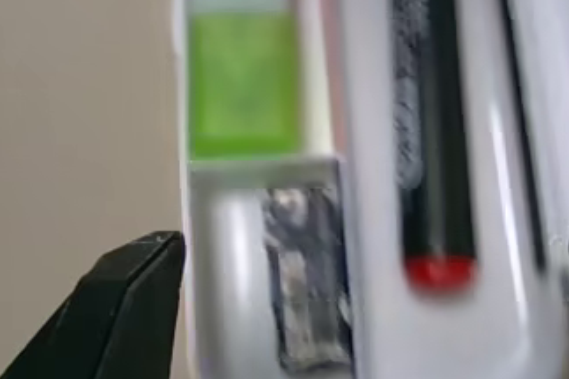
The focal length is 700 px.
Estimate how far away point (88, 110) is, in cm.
17.8
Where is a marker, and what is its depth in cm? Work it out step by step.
Position in the image: (432, 156)
Endpoints: (393, 64), (458, 60)
Size in pixels = √((458 − 393)² + (64 − 60)²) = 65 px
Physical size ≈ 1.6 cm
Depth = focal length × physical size ÷ size in pixels = 700 × 1.6 ÷ 65 = 17.2 cm
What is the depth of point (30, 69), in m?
0.179
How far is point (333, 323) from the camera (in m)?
0.158
